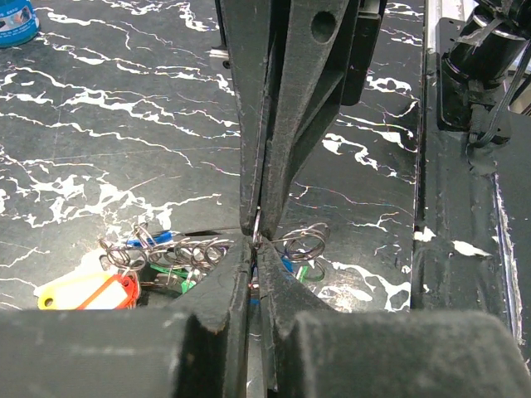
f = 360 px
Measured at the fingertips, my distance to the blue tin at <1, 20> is 379 mm.
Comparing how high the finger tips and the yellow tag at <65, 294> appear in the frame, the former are higher.
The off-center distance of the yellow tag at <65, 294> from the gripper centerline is 126 mm to the left.
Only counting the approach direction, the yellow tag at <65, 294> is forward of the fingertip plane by 21 mm.
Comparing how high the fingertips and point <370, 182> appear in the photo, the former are lower.
